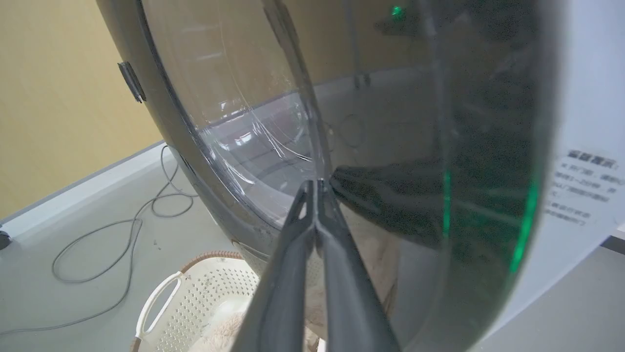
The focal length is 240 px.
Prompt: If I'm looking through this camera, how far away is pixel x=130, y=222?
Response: 78.2 centimeters

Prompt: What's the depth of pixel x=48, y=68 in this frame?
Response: 67.2 centimeters

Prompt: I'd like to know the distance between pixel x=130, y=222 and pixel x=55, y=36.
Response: 60.9 centimeters

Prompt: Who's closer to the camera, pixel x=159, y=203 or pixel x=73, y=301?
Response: pixel x=73, y=301

